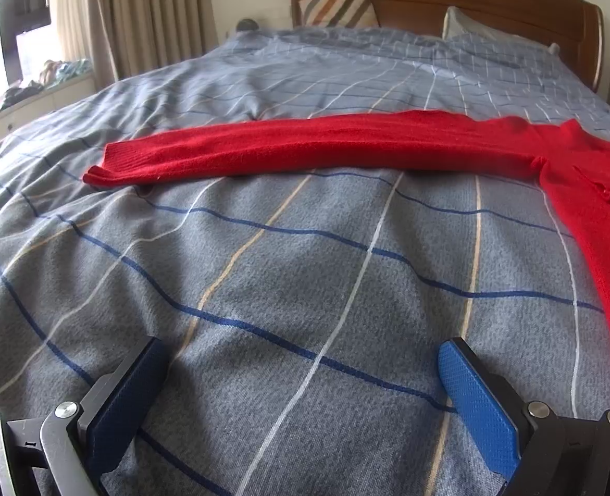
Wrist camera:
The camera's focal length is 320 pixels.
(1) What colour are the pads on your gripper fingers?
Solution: Blue.
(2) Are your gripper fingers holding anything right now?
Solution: No, they're empty.
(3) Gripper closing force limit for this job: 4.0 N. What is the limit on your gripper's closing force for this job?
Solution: My gripper's closing force is limited to 4.0 N.
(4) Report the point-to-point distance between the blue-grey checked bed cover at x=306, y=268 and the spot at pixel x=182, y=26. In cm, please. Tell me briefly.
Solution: 226.2cm
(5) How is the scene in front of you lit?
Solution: It is lit by soft daylight, with a bright window at the upper left.
